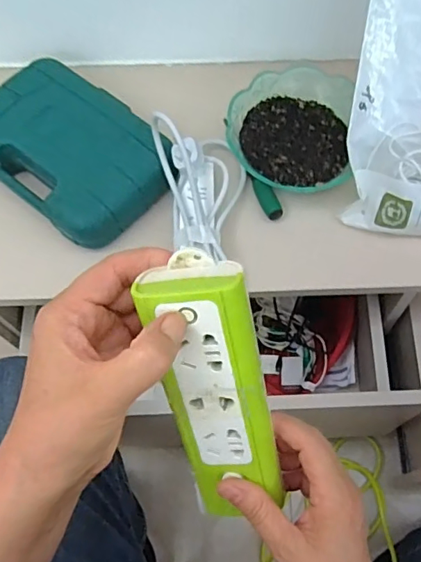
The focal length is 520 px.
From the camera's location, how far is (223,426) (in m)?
0.287

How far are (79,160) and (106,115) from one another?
0.230ft

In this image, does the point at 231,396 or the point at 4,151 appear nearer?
the point at 231,396

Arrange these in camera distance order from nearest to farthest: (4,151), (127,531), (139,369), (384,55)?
(139,369) → (127,531) → (384,55) → (4,151)

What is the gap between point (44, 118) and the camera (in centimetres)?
67.5

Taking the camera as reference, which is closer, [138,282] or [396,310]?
[138,282]

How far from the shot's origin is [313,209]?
2.132 ft

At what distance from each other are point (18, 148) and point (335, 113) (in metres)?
0.398

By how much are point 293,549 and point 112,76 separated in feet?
2.113

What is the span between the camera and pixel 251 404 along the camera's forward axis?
0.913 ft

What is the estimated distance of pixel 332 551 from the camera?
0.279m

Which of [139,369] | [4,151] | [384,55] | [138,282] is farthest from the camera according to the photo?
[4,151]

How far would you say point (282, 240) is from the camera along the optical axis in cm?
65.7

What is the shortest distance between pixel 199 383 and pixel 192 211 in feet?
1.271

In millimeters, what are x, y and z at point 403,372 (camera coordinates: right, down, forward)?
(289, 137, 743)

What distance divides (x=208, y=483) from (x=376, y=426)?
630 millimetres

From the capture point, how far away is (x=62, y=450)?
241mm

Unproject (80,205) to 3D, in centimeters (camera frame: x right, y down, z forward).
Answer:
(-14.1, -8.0, 60.9)

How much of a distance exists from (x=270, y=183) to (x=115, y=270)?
0.423 meters

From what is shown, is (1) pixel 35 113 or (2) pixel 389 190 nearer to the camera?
(2) pixel 389 190

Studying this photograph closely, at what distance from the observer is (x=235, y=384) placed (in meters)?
0.268

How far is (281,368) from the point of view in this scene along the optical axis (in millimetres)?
815

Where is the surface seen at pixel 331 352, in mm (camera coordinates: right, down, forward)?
(189, 112, 789)
